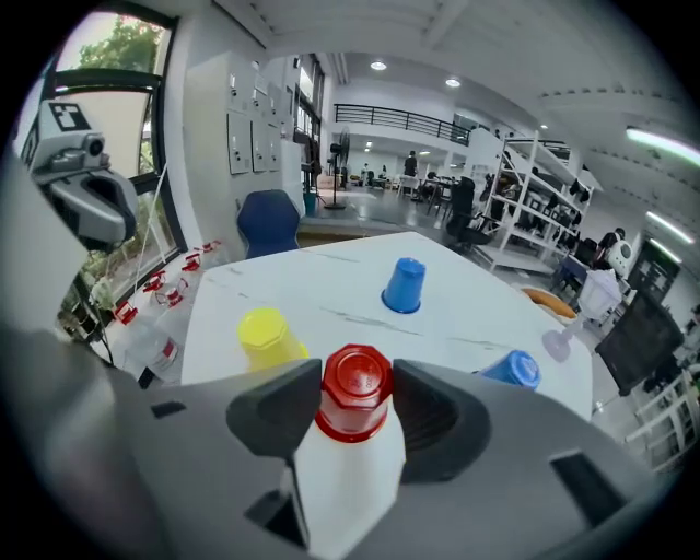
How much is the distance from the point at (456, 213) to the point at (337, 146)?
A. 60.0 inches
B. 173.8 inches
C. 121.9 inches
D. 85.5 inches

D

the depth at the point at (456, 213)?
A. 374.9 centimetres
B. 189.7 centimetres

B

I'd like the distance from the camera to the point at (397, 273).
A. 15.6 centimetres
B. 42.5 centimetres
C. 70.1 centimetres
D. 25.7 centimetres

D

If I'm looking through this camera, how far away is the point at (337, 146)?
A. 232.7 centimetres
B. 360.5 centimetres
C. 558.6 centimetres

A

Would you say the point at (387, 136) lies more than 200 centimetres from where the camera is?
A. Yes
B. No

A

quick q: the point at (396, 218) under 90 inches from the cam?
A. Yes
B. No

B

